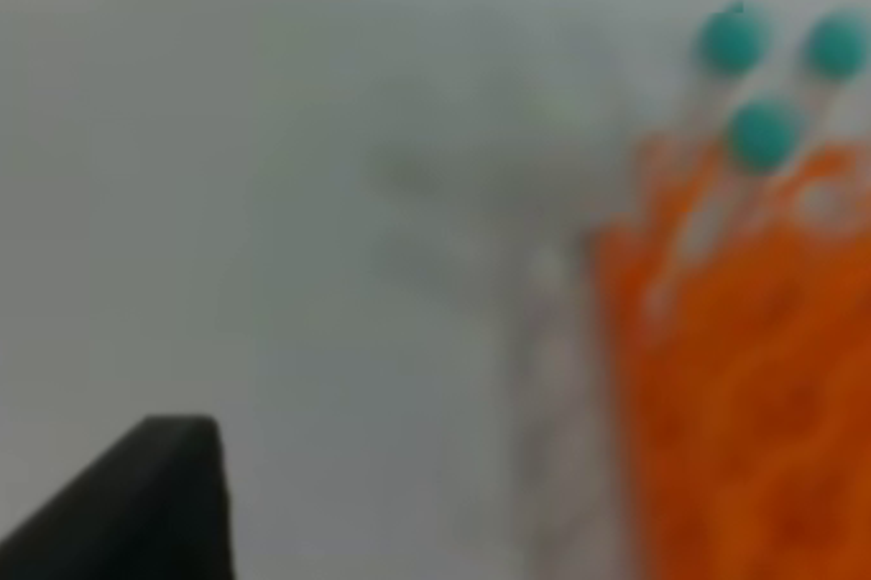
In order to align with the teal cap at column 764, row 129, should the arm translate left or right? right
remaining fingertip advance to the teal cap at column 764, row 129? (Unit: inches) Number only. 12.4
